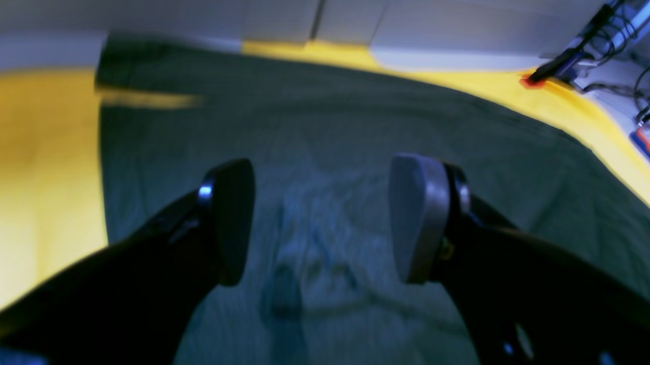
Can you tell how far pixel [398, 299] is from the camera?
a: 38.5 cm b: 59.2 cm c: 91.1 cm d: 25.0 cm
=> d: 25.0 cm
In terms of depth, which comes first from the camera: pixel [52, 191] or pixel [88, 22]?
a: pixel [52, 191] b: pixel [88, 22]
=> a: pixel [52, 191]
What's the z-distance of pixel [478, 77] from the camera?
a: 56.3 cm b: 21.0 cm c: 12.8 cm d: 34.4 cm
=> a: 56.3 cm
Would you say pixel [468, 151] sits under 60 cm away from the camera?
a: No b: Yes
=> b: Yes
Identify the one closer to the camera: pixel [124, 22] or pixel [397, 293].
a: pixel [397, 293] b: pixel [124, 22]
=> a: pixel [397, 293]
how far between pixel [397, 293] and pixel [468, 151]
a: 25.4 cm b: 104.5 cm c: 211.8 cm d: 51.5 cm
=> a: 25.4 cm
